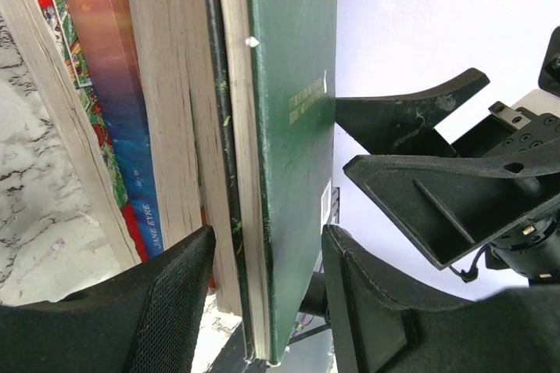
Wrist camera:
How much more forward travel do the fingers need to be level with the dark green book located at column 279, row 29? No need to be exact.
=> The dark green book located at column 279, row 29: 4 centimeters.
